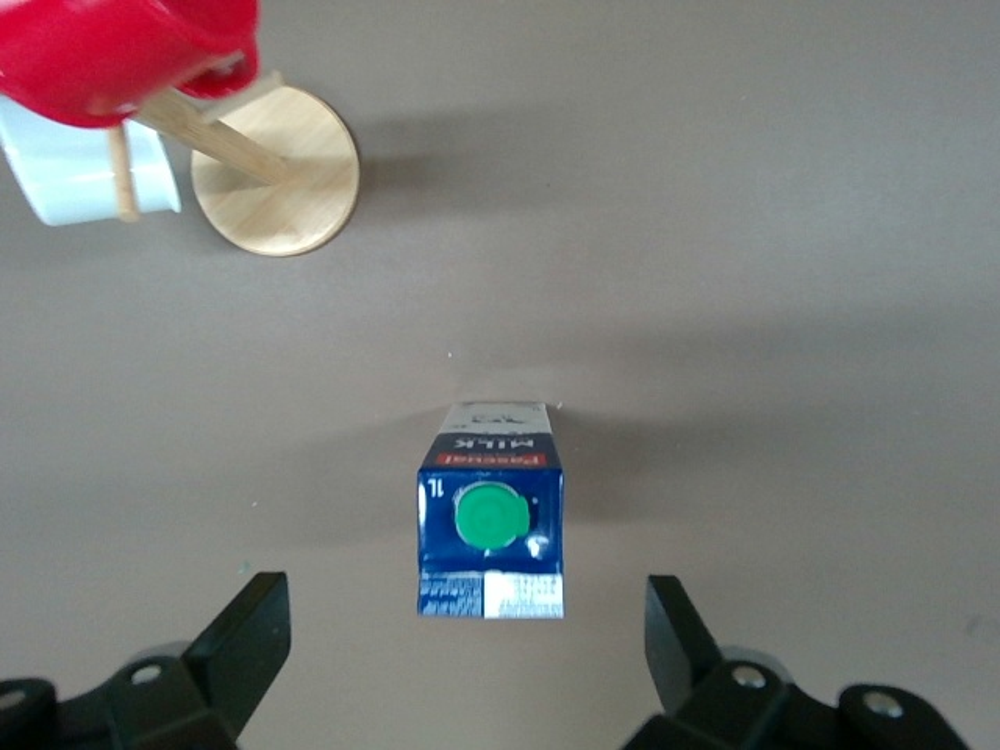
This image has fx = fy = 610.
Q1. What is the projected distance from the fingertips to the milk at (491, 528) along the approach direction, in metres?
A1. 0.128 metres

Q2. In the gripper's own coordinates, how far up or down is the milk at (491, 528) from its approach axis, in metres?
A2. 0.020 metres down

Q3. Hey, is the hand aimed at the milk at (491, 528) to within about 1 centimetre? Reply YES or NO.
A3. NO

